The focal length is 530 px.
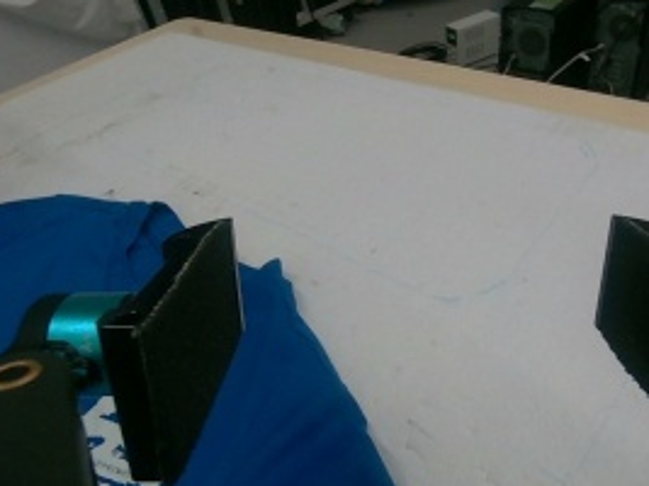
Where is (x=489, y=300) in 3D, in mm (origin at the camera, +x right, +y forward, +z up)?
(84, 260, -29)

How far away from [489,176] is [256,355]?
0.19m

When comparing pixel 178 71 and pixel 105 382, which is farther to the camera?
pixel 178 71

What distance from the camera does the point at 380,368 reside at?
24.3 cm

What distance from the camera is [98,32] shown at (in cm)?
181.9

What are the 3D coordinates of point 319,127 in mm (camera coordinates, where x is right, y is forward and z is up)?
(-3, 435, 94)

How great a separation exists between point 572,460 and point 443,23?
2.48 meters

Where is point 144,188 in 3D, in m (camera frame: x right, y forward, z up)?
(-0.135, 0.414, 0.041)

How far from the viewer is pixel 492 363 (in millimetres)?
232

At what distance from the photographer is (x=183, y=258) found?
89mm

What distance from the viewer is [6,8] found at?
5.518 ft

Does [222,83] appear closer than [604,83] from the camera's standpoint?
Yes

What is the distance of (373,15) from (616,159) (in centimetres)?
252.2

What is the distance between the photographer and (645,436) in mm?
192

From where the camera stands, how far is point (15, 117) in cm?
58.1

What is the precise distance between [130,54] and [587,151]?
56.0cm

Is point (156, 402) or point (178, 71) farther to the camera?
point (178, 71)

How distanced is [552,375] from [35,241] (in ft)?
1.10

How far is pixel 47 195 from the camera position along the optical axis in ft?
1.35

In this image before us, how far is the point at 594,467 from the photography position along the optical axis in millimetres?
188

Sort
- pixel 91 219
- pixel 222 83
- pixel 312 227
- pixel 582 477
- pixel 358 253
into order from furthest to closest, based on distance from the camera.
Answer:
pixel 222 83
pixel 91 219
pixel 312 227
pixel 358 253
pixel 582 477

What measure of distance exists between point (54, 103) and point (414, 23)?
2.15 metres

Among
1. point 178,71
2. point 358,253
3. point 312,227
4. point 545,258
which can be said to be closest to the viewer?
point 545,258
